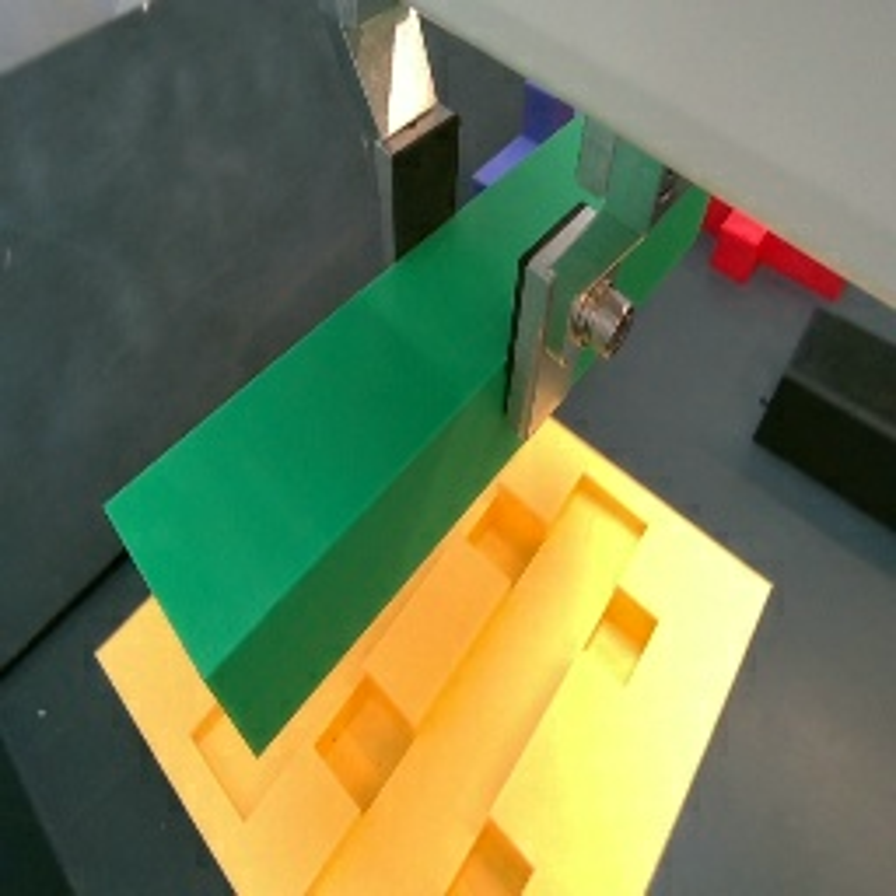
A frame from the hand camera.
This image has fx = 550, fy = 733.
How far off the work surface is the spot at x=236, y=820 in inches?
It's 2.1 inches up.
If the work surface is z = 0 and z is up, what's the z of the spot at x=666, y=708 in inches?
It's 2.1 inches up.
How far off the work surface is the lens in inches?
The camera is at 11.5 inches.
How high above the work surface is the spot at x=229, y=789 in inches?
Its height is 1.7 inches.
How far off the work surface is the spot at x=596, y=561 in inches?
Its height is 1.7 inches.
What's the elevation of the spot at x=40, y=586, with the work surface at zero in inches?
It's 0.8 inches up.
